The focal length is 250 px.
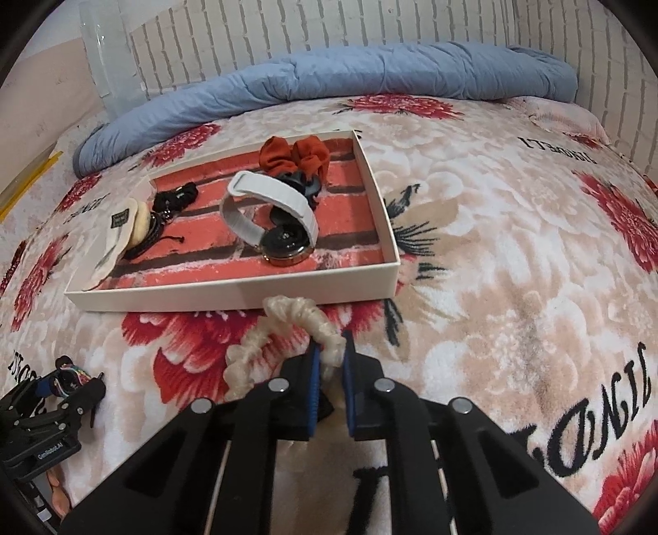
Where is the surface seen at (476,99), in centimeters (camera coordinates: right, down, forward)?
(44.3, -51.4, 53.9)

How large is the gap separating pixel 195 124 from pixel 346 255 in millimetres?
725

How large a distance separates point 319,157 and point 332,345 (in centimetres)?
20.3

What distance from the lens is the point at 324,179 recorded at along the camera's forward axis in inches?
10.21

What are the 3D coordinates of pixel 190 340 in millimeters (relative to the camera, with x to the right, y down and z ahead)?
(-100, 51, 157)

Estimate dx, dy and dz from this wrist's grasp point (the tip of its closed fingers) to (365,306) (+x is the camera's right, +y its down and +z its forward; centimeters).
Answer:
(2.3, -1.2, 3.7)

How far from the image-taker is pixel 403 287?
0.564 feet

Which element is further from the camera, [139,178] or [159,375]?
[139,178]

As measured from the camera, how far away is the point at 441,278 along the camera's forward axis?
6.71 inches

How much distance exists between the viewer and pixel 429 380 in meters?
0.126

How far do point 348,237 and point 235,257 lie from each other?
9.6 cm

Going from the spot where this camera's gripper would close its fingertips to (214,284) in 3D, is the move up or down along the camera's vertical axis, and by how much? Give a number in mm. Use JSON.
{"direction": "up", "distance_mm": 28}

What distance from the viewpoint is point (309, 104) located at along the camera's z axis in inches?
21.44

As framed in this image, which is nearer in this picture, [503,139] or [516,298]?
[516,298]

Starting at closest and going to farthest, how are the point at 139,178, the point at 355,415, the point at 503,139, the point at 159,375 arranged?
the point at 355,415 < the point at 159,375 < the point at 503,139 < the point at 139,178

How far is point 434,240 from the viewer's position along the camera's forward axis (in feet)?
0.639

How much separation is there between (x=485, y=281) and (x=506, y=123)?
0.511 metres

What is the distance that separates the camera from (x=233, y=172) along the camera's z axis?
1.037 ft

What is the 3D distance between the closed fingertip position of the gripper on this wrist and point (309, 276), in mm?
37

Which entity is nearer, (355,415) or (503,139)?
(355,415)

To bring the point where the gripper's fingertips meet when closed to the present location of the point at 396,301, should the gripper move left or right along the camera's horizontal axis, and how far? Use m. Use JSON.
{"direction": "right", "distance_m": 0.044}

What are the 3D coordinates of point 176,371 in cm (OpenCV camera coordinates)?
(-10.5, 7.0, 14.1)

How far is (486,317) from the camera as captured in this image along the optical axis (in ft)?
0.471

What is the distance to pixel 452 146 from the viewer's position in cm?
29.8

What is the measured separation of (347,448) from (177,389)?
0.371 feet

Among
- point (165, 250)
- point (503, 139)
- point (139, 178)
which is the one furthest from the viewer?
point (139, 178)

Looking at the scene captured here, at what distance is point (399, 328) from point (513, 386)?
0.278ft
